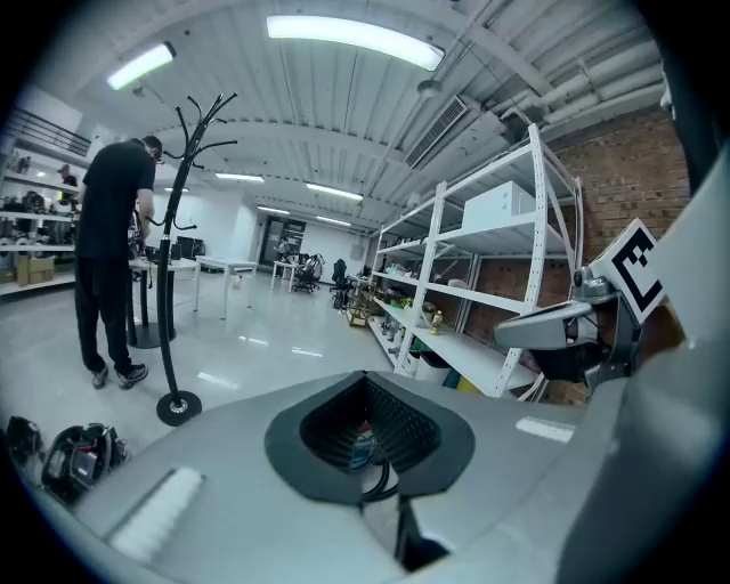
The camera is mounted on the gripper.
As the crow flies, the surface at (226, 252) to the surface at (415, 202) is 5.5 m.
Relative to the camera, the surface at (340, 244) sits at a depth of 5.7 m.
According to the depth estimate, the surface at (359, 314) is 3.3 m from the camera.
